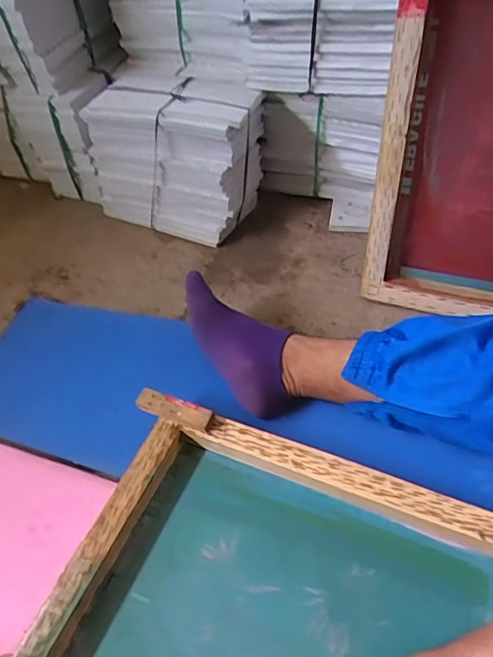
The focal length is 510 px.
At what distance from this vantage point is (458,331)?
56.2 centimetres

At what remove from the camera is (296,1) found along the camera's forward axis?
0.683 meters

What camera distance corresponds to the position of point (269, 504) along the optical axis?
0.622 metres

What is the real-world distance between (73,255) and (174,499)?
1.775 feet

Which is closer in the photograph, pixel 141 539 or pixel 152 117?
pixel 141 539

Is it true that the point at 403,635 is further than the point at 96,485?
No

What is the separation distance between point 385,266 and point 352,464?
330mm

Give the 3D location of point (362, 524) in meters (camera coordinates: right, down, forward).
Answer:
(0.134, 0.226, 0.593)

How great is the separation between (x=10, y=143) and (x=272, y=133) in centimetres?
55.2

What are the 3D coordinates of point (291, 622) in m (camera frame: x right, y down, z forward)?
(0.047, 0.306, 0.536)

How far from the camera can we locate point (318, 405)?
0.685 metres

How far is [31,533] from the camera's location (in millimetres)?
627

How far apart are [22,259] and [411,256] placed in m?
0.697

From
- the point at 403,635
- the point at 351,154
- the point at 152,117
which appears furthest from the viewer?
the point at 351,154

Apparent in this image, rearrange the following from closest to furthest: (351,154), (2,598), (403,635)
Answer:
(403,635)
(2,598)
(351,154)

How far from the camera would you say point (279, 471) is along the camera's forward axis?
633 mm

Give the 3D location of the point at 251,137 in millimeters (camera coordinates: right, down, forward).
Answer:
(9, -340, 918)

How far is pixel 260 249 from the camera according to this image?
945 millimetres

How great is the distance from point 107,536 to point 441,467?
404 mm

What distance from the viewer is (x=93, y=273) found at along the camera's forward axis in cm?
93.8

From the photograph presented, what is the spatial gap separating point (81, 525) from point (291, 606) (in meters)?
0.268

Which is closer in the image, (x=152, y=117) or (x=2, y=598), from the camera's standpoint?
(x=2, y=598)

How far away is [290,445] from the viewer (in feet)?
2.048
